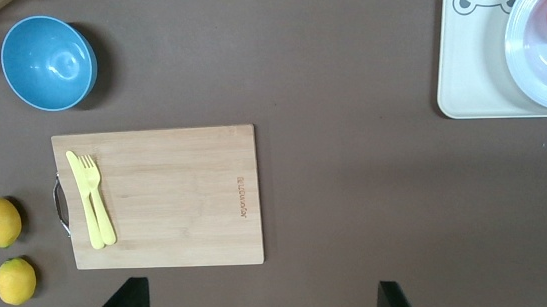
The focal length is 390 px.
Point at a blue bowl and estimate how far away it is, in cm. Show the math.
Location: (48, 61)
Edge pixels: (17, 94), (77, 33)
Size in pixels = √((77 − 17)² + (94 − 33)²) = 86 px
Physical size ≈ 13.1 cm
Depth = focal length × physical size / size in pixels = 390 × 13.1 / 86 = 59.4 cm
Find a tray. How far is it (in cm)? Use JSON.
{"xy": [477, 86], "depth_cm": 59.7}
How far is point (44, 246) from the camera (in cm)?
68.5
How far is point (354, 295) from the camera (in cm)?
68.5
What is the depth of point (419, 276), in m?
0.67
